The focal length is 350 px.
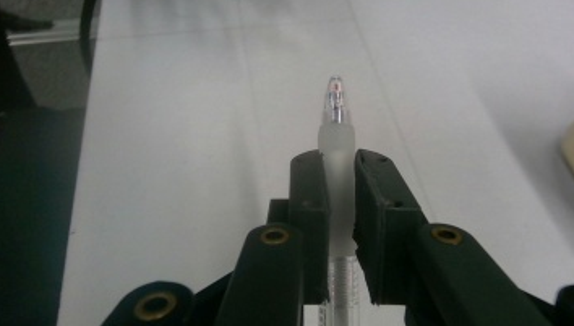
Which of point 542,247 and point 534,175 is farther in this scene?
point 534,175

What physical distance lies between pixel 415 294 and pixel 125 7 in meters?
0.308

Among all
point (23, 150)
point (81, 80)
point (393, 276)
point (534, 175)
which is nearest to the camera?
point (393, 276)

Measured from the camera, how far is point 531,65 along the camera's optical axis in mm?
265

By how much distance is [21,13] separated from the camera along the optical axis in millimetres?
1249

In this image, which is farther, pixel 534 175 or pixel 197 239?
pixel 534 175

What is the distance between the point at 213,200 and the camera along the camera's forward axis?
206 millimetres

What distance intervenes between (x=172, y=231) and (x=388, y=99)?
165 mm

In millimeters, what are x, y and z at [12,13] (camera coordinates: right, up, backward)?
(-937, 511, -1248)

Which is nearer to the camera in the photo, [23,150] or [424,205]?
[424,205]

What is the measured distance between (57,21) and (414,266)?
4.942 feet

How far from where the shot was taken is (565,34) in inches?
11.16

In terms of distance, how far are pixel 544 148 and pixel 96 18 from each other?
0.344 meters

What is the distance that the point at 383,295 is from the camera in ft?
0.239

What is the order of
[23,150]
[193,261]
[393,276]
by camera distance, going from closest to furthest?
[393,276] → [193,261] → [23,150]

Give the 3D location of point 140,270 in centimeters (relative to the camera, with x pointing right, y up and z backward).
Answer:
(-7.5, -5.5, -18.6)

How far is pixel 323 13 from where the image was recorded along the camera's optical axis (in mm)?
290

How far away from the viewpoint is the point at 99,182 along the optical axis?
0.211 metres

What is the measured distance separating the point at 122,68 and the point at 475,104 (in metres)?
0.254

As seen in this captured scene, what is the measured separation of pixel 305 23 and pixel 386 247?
249mm

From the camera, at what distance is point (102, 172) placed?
21.4cm

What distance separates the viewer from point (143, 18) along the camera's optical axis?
0.922 ft

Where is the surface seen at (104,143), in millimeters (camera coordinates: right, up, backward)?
(-113, 12, -225)
